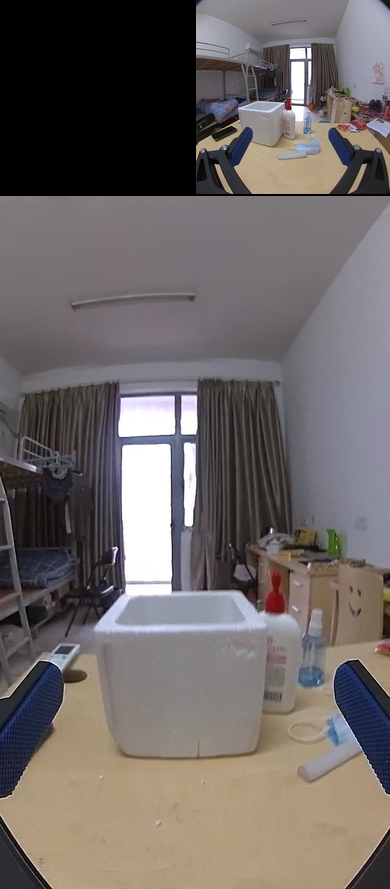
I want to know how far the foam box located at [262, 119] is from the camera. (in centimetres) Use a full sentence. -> Looking through the camera, the foam box located at [262, 119] is about 30.9 cm away.
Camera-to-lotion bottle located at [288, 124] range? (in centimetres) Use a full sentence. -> The camera is separated from the lotion bottle located at [288, 124] by 37.7 cm.
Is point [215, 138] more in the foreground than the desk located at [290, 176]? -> No.
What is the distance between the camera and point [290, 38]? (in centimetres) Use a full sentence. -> As far as I can tell, point [290, 38] is 341.9 cm from the camera.
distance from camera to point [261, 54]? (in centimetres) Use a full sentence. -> Point [261, 54] appears at a camera distance of 371.2 cm.
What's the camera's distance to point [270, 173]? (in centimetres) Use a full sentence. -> The z-distance from the camera to point [270, 173] is 19.2 cm.
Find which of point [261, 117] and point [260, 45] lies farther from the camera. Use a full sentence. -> Of the pair point [261, 117] and point [260, 45], the one farther out is point [260, 45].
